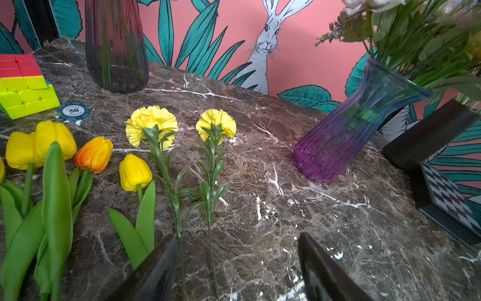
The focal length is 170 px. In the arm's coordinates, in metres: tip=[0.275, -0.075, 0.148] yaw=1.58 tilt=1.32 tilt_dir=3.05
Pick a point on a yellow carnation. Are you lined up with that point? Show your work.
Yellow carnation: pixel (151, 116)
Where the gripper would land, going straight down: (191, 290)
Offset right in the picture ≈ -0.104 m
Offset up in the picture ≈ 0.176 m
Picture right, in the arm's axes = (cos(yaw), sin(yaw)) = (cos(1.58), sin(1.58)) = (-0.009, 1.000)
Picture up, in the arm's axes = (-sin(yaw), cos(yaw)) = (-1.000, -0.009)
Move = offset right * picture right + offset up * picture up = -0.104 * (-0.009, 1.000) + 0.176 * (-1.000, -0.009) = (-0.175, -0.106) m
New position = tip + move = (0.275, -0.075) + (-0.175, -0.106) = (0.100, -0.181) m
Length of the move = sqrt((-0.175)^2 + (-0.106)^2) = 0.205 m
Lined up (within 0.02 m)? 0.205 >= 0.02, so no
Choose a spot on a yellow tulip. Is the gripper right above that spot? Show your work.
Yellow tulip: pixel (136, 173)
Where the gripper would land, going straight down: (191, 290)
Offset right in the picture ≈ -0.093 m
Offset up in the picture ≈ 0.096 m
Picture right, in the arm's axes = (cos(yaw), sin(yaw)) = (cos(1.58), sin(1.58)) = (-0.009, 1.000)
Picture up, in the arm's axes = (-sin(yaw), cos(yaw)) = (-1.000, -0.009)
Move = offset right * picture right + offset up * picture up = -0.093 * (-0.009, 1.000) + 0.096 * (-1.000, -0.009) = (-0.095, -0.094) m
New position = tip + move = (0.275, -0.075) + (-0.095, -0.094) = (0.180, -0.169) m
Length of the move = sqrt((-0.095)^2 + (-0.094)^2) = 0.134 m
Lined up (within 0.02 m)? 0.134 >= 0.02, so no
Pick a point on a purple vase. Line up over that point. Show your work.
Purple vase: pixel (329, 146)
Where the gripper would land, going straight down: (191, 290)
Offset right in the picture ≈ 0.205 m
Offset up in the picture ≈ 0.196 m
Picture right, in the arm's axes = (cos(yaw), sin(yaw)) = (cos(1.58), sin(1.58)) = (-0.009, 1.000)
Picture up, in the arm's axes = (-sin(yaw), cos(yaw)) = (-1.000, -0.009)
Move = offset right * picture right + offset up * picture up = 0.205 * (-0.009, 1.000) + 0.196 * (-1.000, -0.009) = (-0.198, 0.203) m
New position = tip + move = (0.275, -0.075) + (-0.198, 0.203) = (0.077, 0.128) m
Length of the move = sqrt((-0.198)^2 + 0.203^2) = 0.284 m
Lined up before the move (within 0.02 m)? 0.284 >= 0.02, so no
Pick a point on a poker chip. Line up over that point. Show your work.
Poker chip: pixel (72, 112)
Where the gripper would land, going straight down: (191, 290)
Offset right in the picture ≈ -0.226 m
Offset up in the picture ≈ 0.195 m
Picture right, in the arm's axes = (cos(yaw), sin(yaw)) = (cos(1.58), sin(1.58)) = (-0.009, 1.000)
Picture up, in the arm's axes = (-sin(yaw), cos(yaw)) = (-1.000, -0.009)
Move = offset right * picture right + offset up * picture up = -0.226 * (-0.009, 1.000) + 0.195 * (-1.000, -0.009) = (-0.193, -0.228) m
New position = tip + move = (0.275, -0.075) + (-0.193, -0.228) = (0.082, -0.303) m
Length of the move = sqrt((-0.193)^2 + (-0.228)^2) = 0.299 m
Lined up before the move (within 0.02 m)? 0.299 >= 0.02, so no
